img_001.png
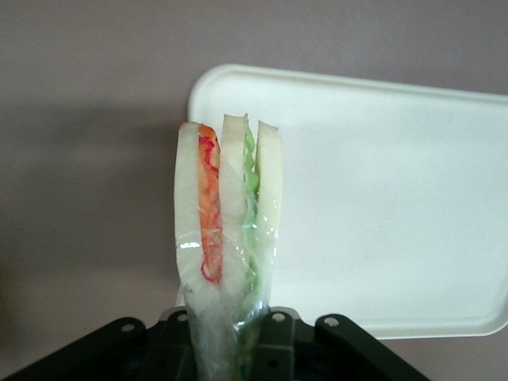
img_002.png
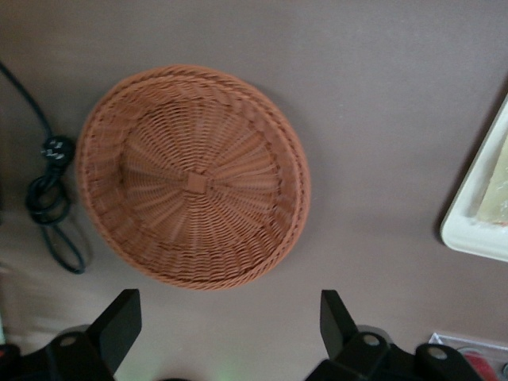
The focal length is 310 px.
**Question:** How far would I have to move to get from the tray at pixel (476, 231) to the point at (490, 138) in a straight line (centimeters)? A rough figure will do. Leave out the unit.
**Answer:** 13

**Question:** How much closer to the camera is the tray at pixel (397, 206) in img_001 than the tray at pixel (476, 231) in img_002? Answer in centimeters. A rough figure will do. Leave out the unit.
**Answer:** 11

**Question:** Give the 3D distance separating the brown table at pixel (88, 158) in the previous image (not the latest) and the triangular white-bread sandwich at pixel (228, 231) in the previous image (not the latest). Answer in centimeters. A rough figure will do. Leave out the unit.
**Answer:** 19

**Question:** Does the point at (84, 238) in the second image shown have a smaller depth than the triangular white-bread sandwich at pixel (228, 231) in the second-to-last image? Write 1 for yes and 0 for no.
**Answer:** 0

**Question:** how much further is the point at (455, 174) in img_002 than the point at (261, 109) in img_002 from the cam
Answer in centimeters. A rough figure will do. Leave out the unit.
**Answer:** 7

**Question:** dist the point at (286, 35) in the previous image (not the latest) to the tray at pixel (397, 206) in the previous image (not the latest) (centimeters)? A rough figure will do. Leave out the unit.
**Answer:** 19

